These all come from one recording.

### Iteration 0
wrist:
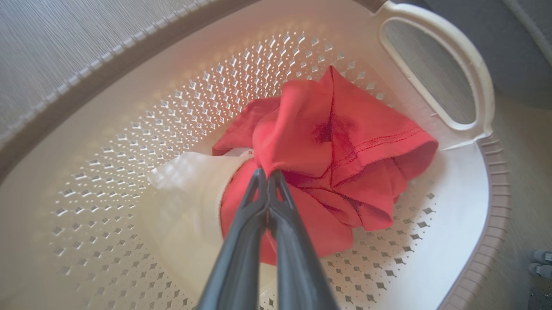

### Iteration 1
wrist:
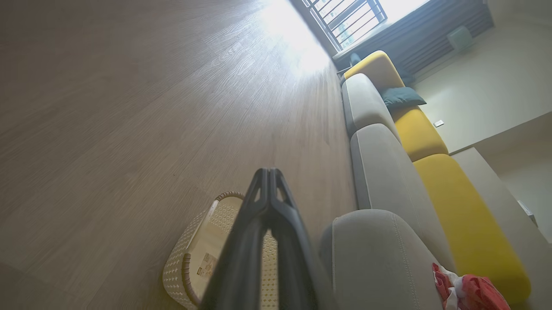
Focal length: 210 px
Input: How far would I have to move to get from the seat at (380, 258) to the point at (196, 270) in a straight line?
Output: 512 millimeters
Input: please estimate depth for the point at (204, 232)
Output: 529 millimeters
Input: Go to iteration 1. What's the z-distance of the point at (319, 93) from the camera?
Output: 1955 millimeters
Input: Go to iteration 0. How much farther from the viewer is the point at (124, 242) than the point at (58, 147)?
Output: 94 millimeters
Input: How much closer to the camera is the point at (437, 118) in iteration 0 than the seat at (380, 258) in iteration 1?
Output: 464 millimeters
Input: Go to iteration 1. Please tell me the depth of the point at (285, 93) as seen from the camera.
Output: 1350 millimeters
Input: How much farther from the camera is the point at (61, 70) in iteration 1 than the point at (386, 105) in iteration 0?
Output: 305 millimeters
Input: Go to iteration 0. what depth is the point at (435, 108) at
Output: 146 millimeters
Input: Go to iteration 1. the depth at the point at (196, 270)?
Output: 475 millimeters
